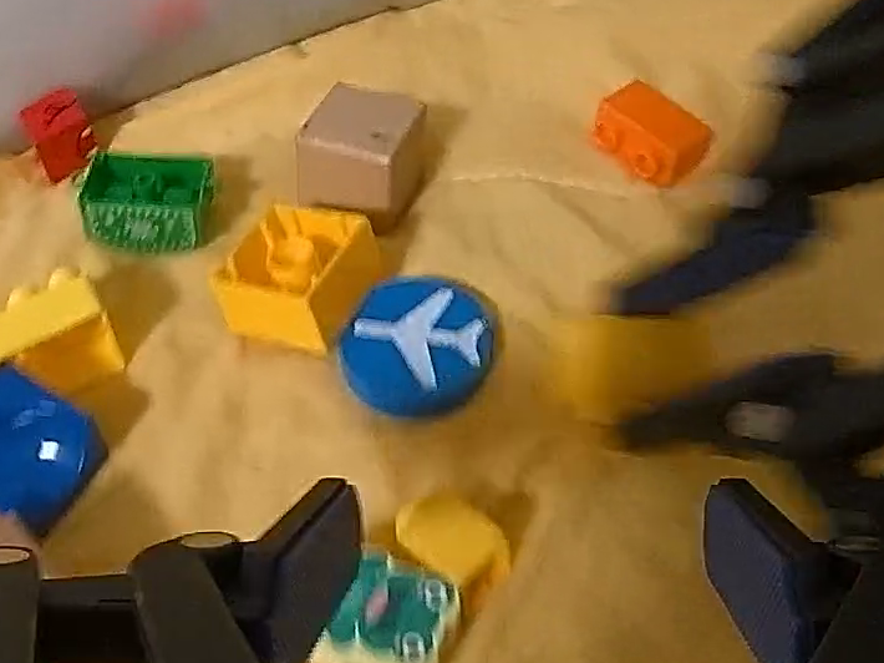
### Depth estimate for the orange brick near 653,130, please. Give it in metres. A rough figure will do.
~0.28 metres

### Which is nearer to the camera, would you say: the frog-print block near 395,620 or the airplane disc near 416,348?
The frog-print block

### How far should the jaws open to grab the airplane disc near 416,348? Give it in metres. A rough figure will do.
~0.04 metres

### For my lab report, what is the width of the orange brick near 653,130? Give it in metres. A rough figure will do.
~0.04 metres

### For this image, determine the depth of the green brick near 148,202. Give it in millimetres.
~248 millimetres

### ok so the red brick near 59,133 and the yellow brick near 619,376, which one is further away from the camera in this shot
The red brick

